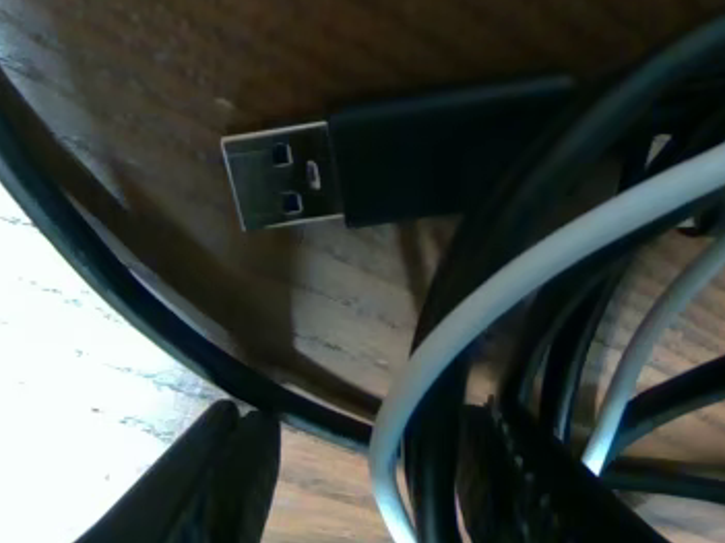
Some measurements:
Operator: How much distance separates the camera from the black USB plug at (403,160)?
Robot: about 8.1 cm
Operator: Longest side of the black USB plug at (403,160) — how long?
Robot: about 3.7 cm
